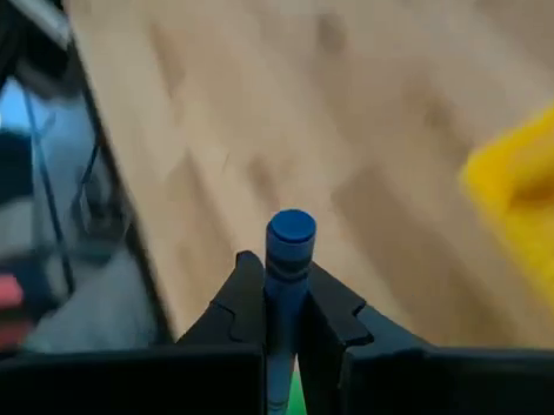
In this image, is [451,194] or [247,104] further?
[247,104]

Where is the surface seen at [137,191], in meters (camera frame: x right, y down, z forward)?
(-0.146, -0.017, 0.387)

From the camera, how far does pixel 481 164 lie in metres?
0.17

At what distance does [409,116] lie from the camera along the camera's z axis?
0.796 feet

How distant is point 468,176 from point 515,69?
0.296 feet

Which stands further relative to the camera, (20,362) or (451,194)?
(451,194)

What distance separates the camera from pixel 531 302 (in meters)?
0.20

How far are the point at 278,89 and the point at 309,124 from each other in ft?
0.14

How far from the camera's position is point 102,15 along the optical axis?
0.47 m

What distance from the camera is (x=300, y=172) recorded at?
11.08 inches

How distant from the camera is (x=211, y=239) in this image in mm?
323

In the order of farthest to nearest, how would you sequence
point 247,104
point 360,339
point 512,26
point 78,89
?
point 78,89 > point 247,104 > point 512,26 > point 360,339

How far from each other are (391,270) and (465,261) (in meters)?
0.04

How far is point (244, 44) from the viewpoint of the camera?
32.8 cm

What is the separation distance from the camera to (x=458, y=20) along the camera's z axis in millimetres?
233

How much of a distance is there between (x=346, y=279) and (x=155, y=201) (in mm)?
208

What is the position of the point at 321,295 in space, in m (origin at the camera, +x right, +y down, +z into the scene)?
(0.009, 0.018, 0.080)

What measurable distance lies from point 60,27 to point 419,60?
504 mm

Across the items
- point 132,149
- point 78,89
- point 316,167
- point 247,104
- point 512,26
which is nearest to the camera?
point 512,26

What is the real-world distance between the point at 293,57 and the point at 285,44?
15 millimetres

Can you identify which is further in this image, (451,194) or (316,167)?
(316,167)

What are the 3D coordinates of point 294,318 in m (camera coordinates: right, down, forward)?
(0.004, 0.024, 0.082)

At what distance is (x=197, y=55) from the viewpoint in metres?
0.36
